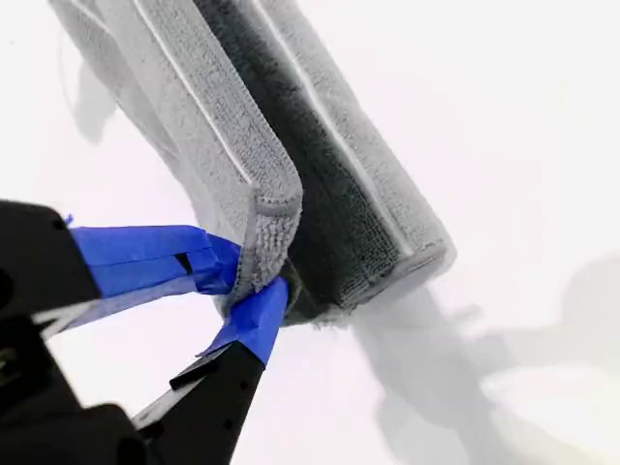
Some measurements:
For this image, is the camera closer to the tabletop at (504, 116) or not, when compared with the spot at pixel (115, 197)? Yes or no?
yes
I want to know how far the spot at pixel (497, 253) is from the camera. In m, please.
Estimated at 0.182 meters.
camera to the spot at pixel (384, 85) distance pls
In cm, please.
I'd say 19.2 centimeters.
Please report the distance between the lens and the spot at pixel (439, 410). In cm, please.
The spot at pixel (439, 410) sits about 21.2 centimeters away.
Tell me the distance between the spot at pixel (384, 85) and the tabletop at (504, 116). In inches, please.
About 2.1 inches.
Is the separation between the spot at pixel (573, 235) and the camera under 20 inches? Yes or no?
yes
